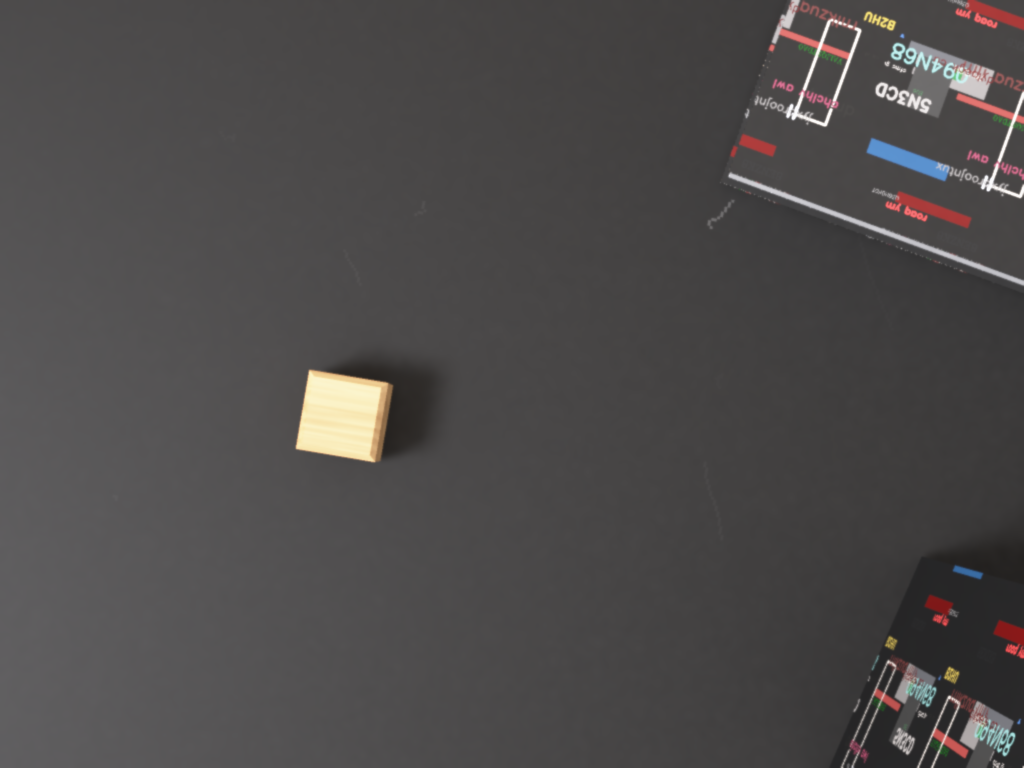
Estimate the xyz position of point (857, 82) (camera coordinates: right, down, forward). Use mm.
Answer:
(88, -77, 429)

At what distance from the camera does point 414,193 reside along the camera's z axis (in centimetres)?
44.6

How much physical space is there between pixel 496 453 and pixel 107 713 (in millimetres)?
123

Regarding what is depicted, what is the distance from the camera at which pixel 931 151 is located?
42.8 centimetres

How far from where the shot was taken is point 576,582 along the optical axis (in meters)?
0.443

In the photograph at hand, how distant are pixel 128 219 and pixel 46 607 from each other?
104 mm

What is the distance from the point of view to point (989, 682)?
0.348 metres

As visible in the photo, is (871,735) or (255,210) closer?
(871,735)

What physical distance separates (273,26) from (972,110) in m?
0.183

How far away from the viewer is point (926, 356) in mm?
445

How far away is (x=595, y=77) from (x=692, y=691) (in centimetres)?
16.4

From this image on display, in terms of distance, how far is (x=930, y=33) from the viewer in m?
0.429

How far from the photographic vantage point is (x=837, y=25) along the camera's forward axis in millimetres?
430

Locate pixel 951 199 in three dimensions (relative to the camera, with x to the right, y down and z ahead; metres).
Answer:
(0.112, -0.047, 0.428)

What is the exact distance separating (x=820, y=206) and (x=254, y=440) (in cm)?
16.1

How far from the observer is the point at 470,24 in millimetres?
448

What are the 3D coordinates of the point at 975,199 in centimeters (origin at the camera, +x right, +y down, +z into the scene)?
(11.8, -4.7, 42.8)

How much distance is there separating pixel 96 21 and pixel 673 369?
0.179 metres

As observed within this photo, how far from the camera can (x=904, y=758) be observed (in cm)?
38.2
